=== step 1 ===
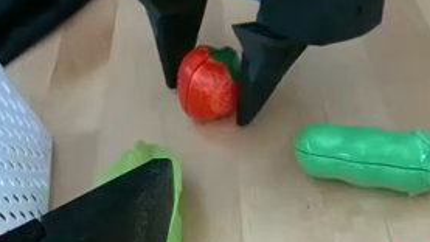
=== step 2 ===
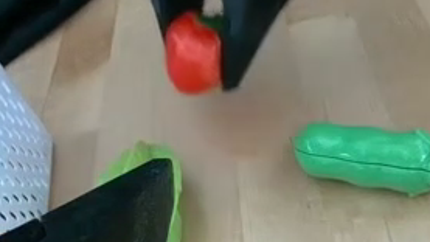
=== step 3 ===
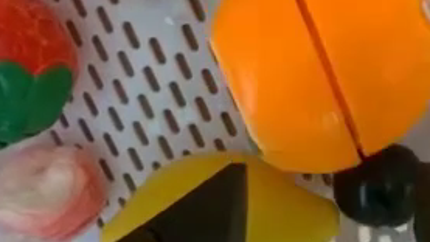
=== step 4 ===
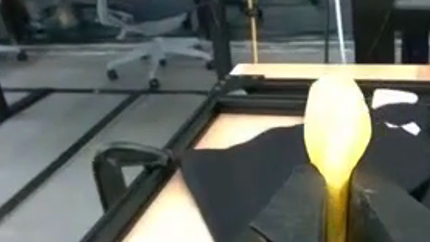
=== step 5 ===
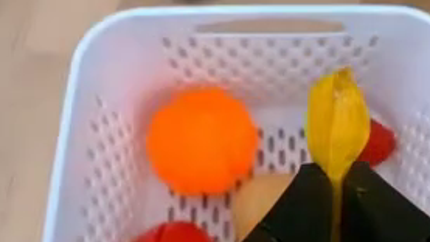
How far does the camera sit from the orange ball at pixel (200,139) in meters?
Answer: 0.228
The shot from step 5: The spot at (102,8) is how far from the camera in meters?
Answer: 0.301
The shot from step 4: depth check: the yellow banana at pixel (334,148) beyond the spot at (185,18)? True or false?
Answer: false
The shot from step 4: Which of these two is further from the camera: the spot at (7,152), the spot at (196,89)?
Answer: spot at (196,89)
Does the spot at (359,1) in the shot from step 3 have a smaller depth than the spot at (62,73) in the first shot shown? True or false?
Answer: true
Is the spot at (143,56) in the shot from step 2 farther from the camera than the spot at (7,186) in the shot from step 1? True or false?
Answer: true
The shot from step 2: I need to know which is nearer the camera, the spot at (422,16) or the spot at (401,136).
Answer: spot at (401,136)
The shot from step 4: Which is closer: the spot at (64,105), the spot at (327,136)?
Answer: spot at (327,136)
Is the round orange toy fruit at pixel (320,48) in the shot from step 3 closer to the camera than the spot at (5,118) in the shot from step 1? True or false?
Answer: true
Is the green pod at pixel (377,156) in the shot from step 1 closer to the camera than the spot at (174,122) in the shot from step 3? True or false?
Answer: false
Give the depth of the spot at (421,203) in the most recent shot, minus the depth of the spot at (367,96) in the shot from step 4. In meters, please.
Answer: -0.378
